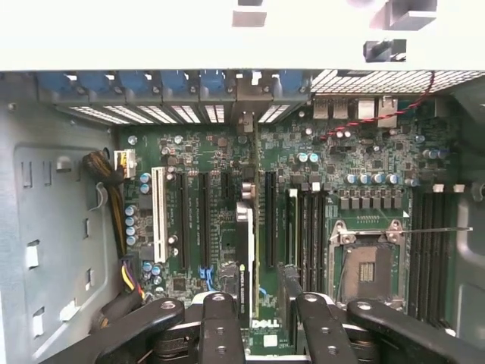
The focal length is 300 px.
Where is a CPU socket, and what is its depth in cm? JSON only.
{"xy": [368, 265], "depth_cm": 29.2}
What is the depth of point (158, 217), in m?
0.268
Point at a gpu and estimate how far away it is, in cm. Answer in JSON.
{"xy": [244, 259], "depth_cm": 20.7}
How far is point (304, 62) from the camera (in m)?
0.127
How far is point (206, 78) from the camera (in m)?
0.153
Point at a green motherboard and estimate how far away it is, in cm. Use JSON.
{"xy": [220, 190], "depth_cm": 28.0}
